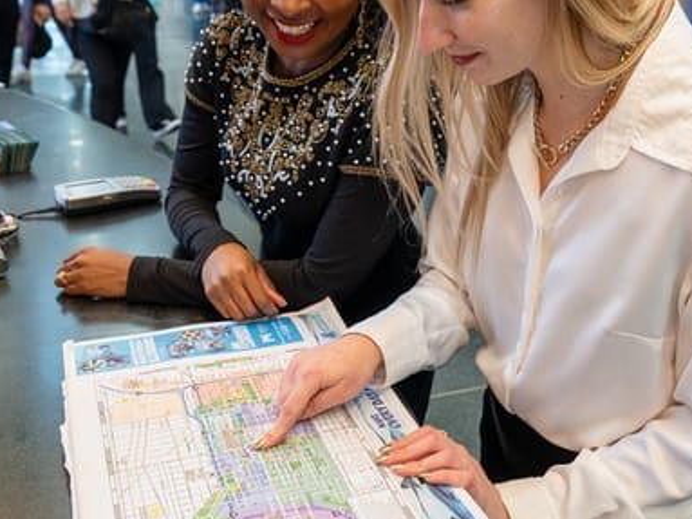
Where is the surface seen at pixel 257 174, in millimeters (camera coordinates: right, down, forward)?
(-137, -136, 1292)

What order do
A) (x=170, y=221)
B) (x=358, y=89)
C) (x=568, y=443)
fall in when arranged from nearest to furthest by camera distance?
1. (x=568, y=443)
2. (x=358, y=89)
3. (x=170, y=221)

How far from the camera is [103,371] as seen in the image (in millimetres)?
992

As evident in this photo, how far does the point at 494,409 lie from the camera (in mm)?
1149

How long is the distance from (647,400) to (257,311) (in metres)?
0.54

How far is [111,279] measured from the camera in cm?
125

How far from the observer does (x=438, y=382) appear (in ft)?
8.36

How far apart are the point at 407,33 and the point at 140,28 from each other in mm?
3948

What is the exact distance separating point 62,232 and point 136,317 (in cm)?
40

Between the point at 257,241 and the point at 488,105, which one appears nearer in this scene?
the point at 488,105

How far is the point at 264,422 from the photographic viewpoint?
0.89 meters

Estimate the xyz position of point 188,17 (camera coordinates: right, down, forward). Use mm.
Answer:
(-1848, -2879, 9593)

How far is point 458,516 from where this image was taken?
0.78 metres

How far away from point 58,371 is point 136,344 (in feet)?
0.34

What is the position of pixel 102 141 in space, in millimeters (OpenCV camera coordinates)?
(-613, -301, 2086)

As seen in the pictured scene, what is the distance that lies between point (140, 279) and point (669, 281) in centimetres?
77

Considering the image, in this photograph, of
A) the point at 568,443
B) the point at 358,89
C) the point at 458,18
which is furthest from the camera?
the point at 358,89

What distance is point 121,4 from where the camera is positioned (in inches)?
176

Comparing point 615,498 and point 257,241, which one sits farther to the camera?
point 257,241

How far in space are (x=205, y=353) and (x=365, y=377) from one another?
0.74 ft

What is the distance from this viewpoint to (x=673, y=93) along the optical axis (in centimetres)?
75

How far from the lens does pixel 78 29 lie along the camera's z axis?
189 inches

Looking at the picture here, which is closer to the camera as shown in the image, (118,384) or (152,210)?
(118,384)
